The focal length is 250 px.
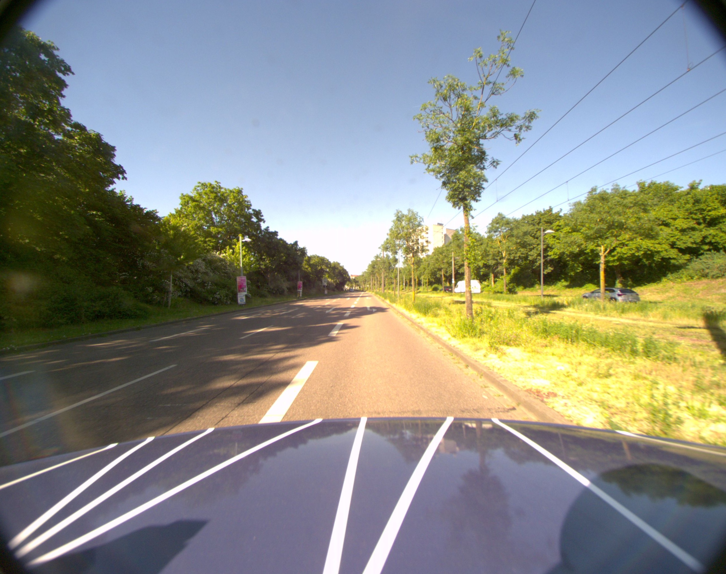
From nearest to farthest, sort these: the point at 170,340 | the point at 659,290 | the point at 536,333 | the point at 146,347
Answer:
the point at 536,333, the point at 146,347, the point at 170,340, the point at 659,290

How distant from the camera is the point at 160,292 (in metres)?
18.1

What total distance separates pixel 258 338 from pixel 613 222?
19.8 m

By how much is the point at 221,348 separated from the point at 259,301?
22.3 metres

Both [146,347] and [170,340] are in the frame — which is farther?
[170,340]

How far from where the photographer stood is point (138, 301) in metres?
16.9

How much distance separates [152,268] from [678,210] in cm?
4897

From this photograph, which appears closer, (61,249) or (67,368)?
(67,368)

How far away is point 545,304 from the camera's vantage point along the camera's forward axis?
15.7 m

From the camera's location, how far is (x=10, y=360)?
23.3 ft

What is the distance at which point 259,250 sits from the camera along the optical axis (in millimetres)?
39798

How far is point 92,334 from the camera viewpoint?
9958 mm

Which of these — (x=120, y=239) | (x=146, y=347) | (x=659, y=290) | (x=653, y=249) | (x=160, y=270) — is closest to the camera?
(x=146, y=347)

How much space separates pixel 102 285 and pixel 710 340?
27.8 meters

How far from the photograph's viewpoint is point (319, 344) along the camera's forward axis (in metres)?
7.70

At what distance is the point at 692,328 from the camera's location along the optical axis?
317 inches

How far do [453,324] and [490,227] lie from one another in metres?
23.4

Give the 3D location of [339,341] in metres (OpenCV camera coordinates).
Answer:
(-0.80, 1.64, 8.18)

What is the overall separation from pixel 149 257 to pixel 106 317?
27.5ft

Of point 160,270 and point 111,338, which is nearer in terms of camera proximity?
point 111,338

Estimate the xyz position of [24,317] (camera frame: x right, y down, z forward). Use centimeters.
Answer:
(-1254, 103, 942)

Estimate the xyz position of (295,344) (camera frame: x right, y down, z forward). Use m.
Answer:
(-2.17, 1.70, 8.01)

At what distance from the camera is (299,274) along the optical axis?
49618 mm
